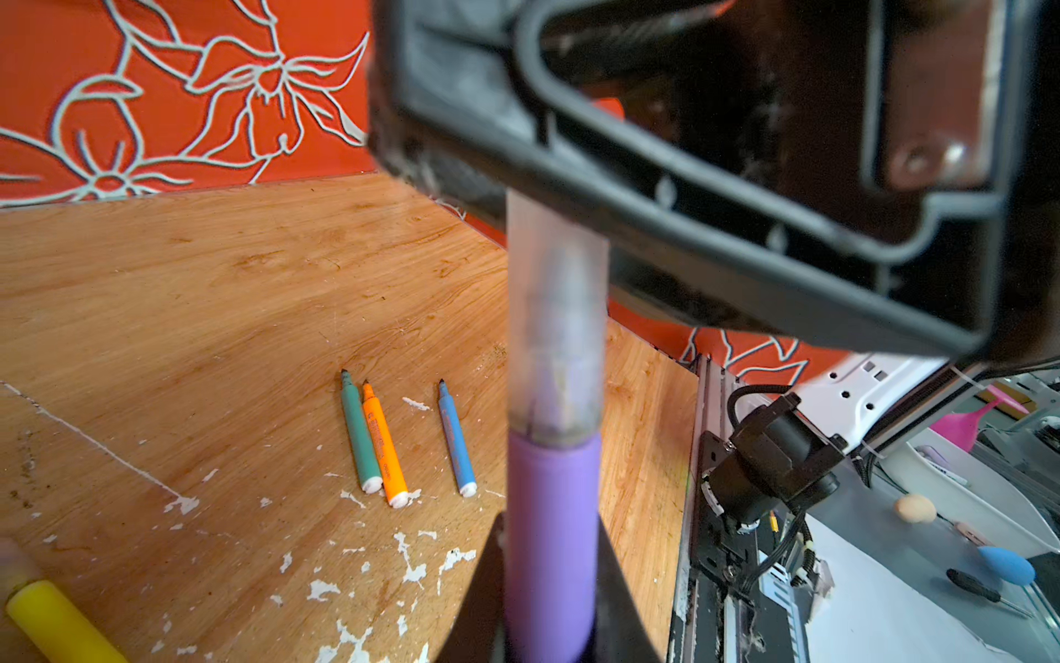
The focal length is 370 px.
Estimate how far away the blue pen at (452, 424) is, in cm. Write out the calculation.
Actual size ≈ 11.8 cm
Edge pixels: (441, 380), (470, 497)
Size in the image = √((470 − 441)² + (497 − 380)²) = 121 px
Distance = focal length × actual size / size in the image = 370 × 11.8 / 121 = 36.1 cm
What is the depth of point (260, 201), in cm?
52.3
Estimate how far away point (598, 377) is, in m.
0.053
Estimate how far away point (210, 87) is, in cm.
47.4
